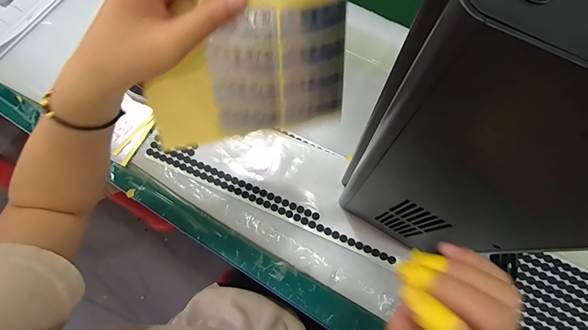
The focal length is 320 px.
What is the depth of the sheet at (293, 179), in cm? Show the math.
Opposite edges: (150, 135), (405, 251)
Actual size ≈ 37.6 cm
Size in the image = √((405 - 150)² + (251 - 135)²) = 280 px
Depth = focal length · actual size / size in the image = 320 · 37.6 / 280 = 43.0 cm
